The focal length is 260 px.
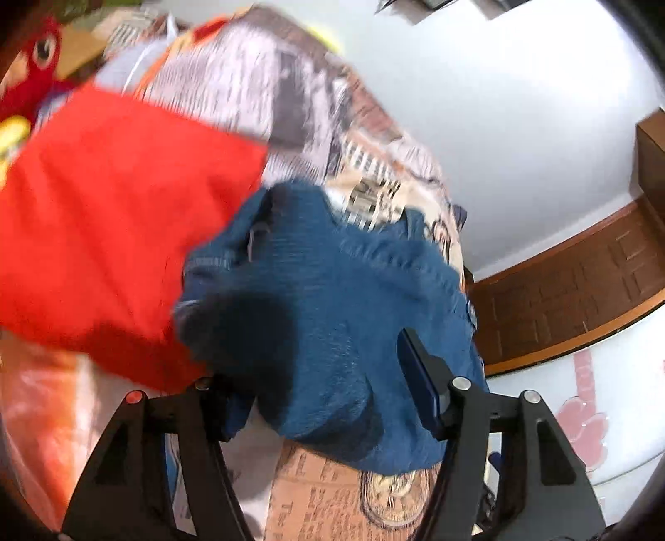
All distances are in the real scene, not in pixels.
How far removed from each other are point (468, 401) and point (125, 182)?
225mm

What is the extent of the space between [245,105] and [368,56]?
954 mm

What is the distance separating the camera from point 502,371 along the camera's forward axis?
97.1 centimetres

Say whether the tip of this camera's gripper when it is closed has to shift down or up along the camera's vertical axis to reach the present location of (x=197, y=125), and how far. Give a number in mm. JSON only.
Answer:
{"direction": "up", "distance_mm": 167}

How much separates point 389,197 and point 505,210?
150.2cm

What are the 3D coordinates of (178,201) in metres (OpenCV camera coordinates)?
(-0.105, -0.046, 0.147)

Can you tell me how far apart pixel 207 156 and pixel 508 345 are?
6.698 ft

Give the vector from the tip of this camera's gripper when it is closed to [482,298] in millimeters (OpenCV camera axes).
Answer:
(1248, 212, 1735)

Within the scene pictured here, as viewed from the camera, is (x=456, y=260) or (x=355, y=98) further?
(x=456, y=260)

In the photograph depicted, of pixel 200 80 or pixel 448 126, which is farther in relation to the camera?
pixel 448 126

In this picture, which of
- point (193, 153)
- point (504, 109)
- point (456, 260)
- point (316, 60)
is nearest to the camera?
point (193, 153)

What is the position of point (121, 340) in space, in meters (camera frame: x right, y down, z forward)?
(-0.127, 0.042, 0.109)

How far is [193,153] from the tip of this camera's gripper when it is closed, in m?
0.167

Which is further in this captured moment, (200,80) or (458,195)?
(458,195)

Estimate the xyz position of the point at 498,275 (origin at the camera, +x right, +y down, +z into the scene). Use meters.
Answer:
(1.390, 0.052, 1.822)

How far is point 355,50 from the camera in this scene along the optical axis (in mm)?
797

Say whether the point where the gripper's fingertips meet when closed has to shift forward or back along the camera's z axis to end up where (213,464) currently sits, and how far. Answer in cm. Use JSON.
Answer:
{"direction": "back", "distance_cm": 8.7}

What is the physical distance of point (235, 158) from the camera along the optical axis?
0.190 m

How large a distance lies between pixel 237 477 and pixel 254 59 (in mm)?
430

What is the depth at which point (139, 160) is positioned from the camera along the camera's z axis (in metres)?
0.136

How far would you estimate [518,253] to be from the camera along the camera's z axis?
5.647 ft

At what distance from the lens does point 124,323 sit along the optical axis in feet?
0.367

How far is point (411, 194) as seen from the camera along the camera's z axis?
1.370 ft

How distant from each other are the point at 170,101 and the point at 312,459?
14.70 inches

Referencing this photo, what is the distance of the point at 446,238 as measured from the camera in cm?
50.2

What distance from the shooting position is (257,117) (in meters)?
0.262

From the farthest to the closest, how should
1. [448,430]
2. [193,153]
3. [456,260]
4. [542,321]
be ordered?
1. [542,321]
2. [456,260]
3. [193,153]
4. [448,430]
